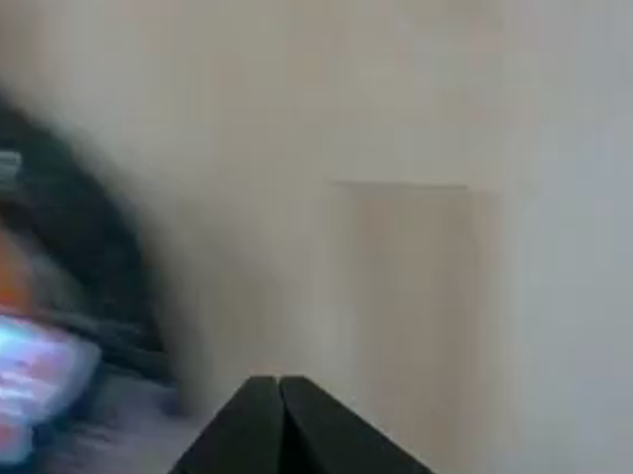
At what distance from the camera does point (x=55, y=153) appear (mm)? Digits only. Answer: 141
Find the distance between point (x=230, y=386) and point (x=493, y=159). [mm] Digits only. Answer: 77
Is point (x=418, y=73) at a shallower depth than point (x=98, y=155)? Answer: No.
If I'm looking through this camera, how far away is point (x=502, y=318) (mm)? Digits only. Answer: 160
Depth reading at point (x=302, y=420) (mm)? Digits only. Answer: 87
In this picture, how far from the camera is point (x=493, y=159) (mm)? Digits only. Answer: 169
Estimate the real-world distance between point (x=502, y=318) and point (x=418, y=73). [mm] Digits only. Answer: 57
